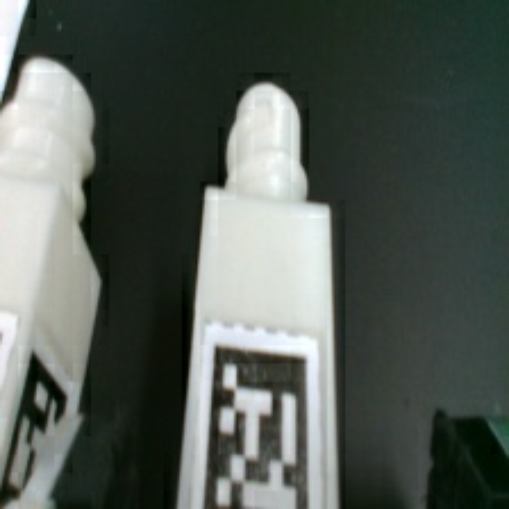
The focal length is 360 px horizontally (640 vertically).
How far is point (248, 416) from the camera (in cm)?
7.0
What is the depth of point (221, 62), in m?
0.137
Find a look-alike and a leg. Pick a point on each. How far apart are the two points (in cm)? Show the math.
Look-alike: at (46, 251), depth: about 7.8 cm
Leg: at (262, 341), depth: about 7.4 cm
Difference across the image: about 4.8 cm
Depth difference = 7.8 - 7.4 = 0.4 cm
Straight-line distance = sqrt(difference across the image^2 + depth difference^2) = sqrt(4.8^2 + 0.4^2) = 4.8 cm
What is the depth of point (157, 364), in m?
0.103
